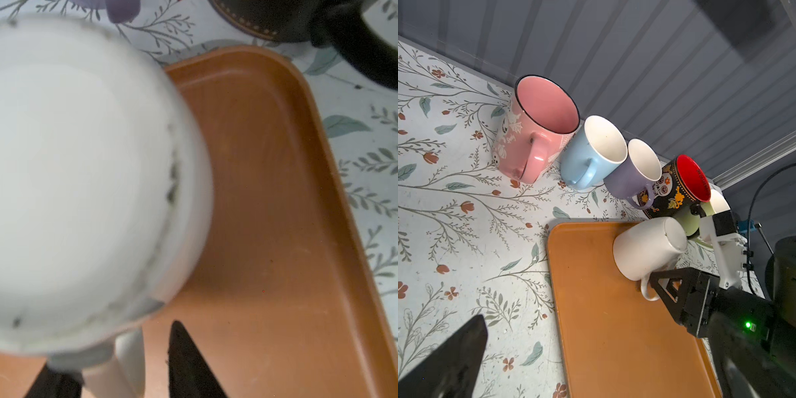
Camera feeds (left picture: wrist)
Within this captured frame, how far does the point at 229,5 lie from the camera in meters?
0.14

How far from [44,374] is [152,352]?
0.08m

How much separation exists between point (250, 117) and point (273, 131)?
0.045 feet

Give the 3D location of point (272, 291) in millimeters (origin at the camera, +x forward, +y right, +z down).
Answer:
(146, 34, 43)

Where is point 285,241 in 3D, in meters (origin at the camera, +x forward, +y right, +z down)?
(0.149, 0.041, 0.020)

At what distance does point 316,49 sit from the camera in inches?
6.33

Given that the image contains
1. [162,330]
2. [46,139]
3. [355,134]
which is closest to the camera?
[46,139]

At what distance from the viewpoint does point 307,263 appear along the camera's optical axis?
15.0 cm

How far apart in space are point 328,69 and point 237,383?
160mm

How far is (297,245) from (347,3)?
0.341ft

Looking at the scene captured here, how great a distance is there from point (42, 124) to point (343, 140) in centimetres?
15.6

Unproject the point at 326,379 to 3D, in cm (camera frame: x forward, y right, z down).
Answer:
(14.8, 5.7, 8.0)

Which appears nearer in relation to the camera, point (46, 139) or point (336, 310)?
point (46, 139)

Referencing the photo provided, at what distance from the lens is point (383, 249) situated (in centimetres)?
16.0

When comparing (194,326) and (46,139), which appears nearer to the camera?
(46,139)

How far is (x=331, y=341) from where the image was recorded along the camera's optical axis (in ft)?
0.49

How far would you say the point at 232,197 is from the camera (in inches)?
5.75

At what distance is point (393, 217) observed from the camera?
161mm

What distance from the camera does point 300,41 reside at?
156mm

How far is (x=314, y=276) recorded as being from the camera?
15.0cm

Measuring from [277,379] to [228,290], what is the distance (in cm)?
4.4

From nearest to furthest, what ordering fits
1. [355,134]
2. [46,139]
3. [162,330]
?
[46,139] < [162,330] < [355,134]

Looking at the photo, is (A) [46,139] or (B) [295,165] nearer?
(A) [46,139]
